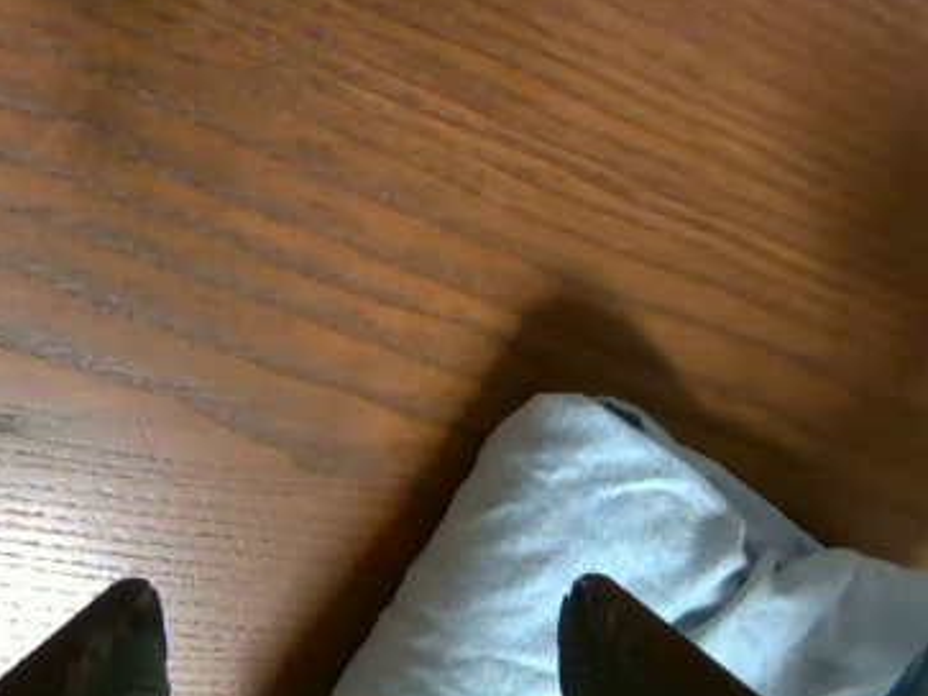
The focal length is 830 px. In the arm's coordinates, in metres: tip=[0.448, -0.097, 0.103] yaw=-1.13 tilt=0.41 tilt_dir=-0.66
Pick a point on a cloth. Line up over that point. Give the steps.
Cloth: at (883, 648)
Where the gripper would land: (190, 351)
Gap right in the picture ≈ 0.188 m
Gap up in the picture ≈ -0.096 m
Picture right, in the arm's axes = (cos(yaw), sin(yaw)) = (cos(-1.13), sin(-1.13)) = (0.427, -0.904)
Picture up, in the arm's axes = (-sin(yaw), cos(yaw)) = (0.904, 0.427)
Move = gap right × picture right + gap up × picture up = 0.188 × (0.427, -0.904) + (-0.096) × (0.904, 0.427) = (-0.007, -0.211) m
New position = tip + move = (0.448, -0.097) + (-0.007, -0.211) = (0.441, -0.308) m
Length of the move = √((-0.007)² + (-0.211)²) = 0.211 m
Lined up before moving (within 0.02 m)? 0.211 ≥ 0.02, so no
